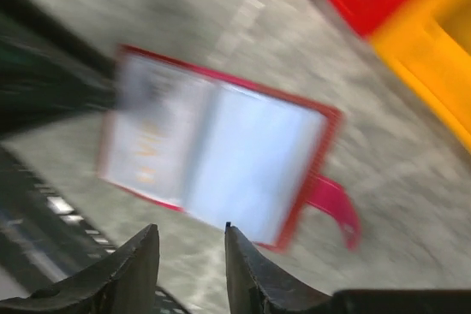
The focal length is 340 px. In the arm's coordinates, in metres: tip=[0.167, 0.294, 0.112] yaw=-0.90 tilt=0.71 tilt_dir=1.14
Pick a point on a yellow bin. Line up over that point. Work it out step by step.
Yellow bin: at (424, 41)
Going straight down, the gripper lands at: (244, 187)
Error right in the image ≈ 0.088 m
Error up in the image ≈ 0.082 m
Image right, in the arm's axes = (cos(yaw), sin(yaw)) = (cos(-0.90), sin(-0.90)) = (0.622, -0.783)
Image up, in the arm's axes = (-sin(yaw), cos(yaw)) = (0.783, 0.622)
Move = error right × image right + error up × image up = 0.088 × (0.622, -0.783) + 0.082 × (0.783, 0.622) = (0.119, -0.018) m
Goal = tip + move = (0.167, 0.294) + (0.119, -0.018) = (0.286, 0.276) m
Distance to move = √(0.119² + (-0.018)²) = 0.120 m
Already lined up (within 0.02 m)? 0.120 ≥ 0.02, so no
